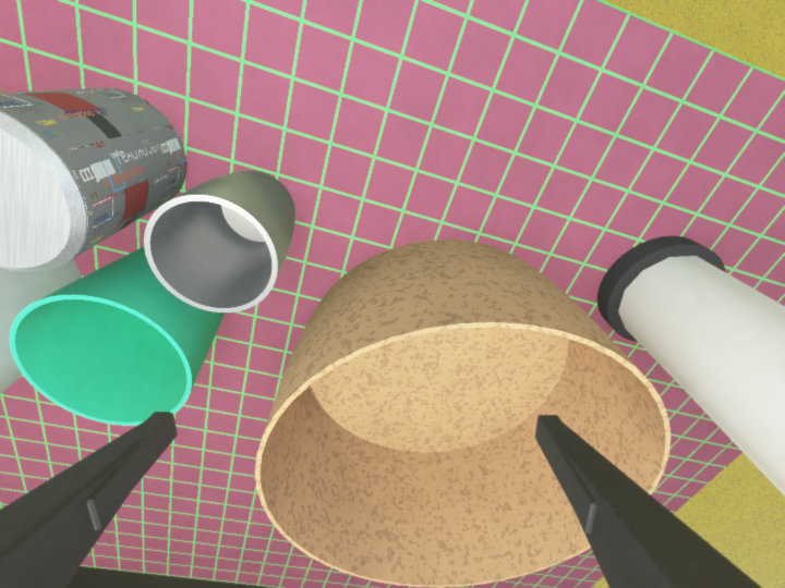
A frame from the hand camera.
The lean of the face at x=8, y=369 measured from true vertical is 1°.
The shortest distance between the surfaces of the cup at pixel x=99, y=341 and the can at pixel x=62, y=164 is 0.7 in.
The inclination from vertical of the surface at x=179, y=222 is 2°.
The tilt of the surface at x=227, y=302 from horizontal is 89°.
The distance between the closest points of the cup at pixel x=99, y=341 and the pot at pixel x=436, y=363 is 1.9 in.
